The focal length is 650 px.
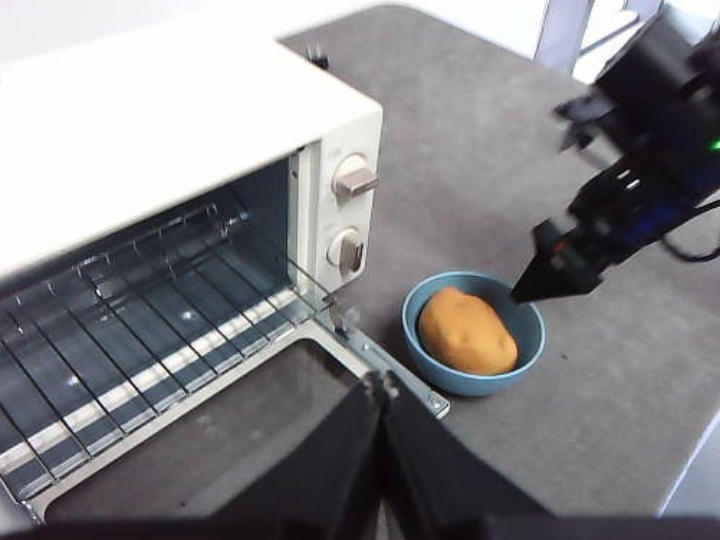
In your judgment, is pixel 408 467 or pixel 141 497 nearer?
pixel 408 467

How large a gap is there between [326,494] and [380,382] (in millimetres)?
45

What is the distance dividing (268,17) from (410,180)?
1.305 ft

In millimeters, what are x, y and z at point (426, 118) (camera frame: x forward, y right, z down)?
(894, 91, -209)

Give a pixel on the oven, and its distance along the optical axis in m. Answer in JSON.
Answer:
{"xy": [127, 117], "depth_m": 0.448}

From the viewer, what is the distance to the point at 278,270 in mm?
562

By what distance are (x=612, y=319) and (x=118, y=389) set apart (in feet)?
1.483

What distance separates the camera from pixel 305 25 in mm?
1064

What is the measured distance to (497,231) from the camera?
724 mm

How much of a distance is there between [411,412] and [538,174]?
29.47 inches

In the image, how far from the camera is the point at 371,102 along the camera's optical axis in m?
0.491

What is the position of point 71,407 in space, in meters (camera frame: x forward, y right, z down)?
(0.479, -0.207, 0.099)

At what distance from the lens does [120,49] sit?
1.695 ft

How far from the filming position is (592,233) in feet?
1.586

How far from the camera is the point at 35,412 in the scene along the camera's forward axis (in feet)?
1.536

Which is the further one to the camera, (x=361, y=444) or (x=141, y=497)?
(x=141, y=497)

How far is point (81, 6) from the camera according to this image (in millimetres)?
757

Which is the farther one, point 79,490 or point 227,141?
point 79,490
